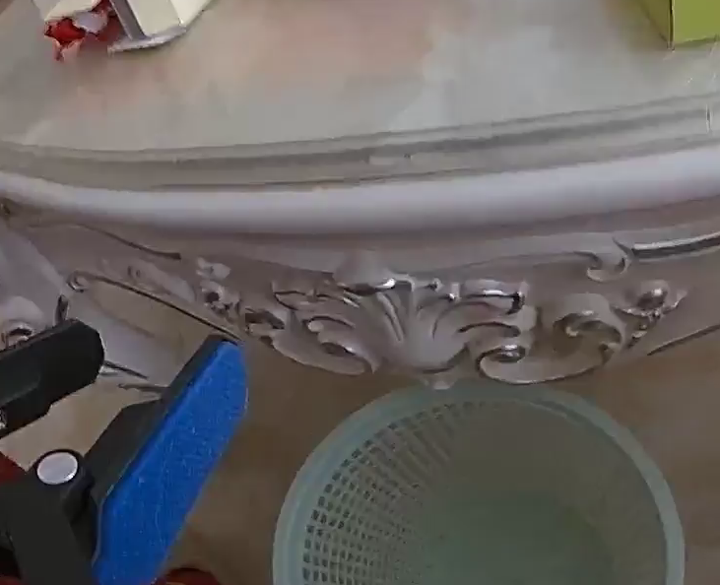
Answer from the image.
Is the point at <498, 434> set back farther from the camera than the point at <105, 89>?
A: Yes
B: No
A
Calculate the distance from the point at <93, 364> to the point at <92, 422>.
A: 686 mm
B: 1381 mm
A
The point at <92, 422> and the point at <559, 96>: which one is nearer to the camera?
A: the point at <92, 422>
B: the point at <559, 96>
B
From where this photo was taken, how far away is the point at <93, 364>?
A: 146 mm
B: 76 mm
A
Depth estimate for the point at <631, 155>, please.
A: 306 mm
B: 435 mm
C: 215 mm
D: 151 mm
D
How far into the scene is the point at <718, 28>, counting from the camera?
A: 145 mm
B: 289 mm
A
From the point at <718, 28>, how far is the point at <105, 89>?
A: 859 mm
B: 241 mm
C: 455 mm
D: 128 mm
B
